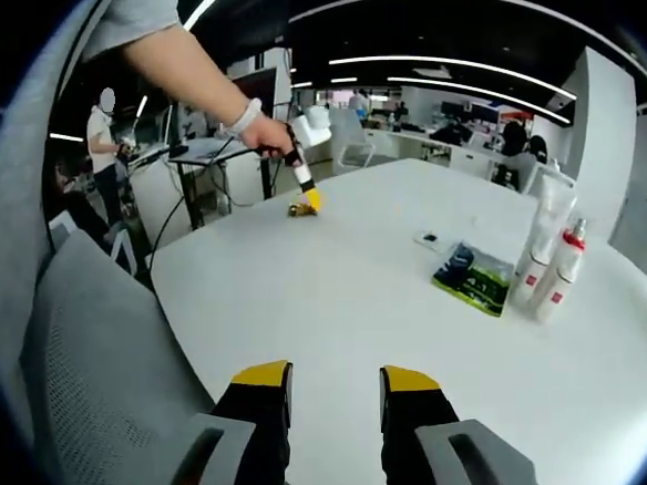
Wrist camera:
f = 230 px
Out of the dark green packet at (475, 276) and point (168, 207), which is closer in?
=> the dark green packet at (475, 276)
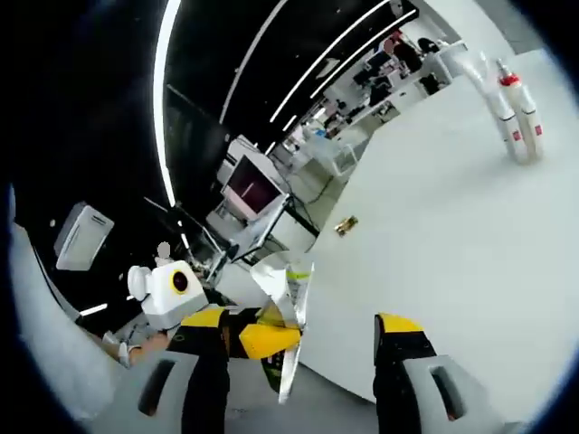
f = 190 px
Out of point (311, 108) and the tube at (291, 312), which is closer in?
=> the tube at (291, 312)
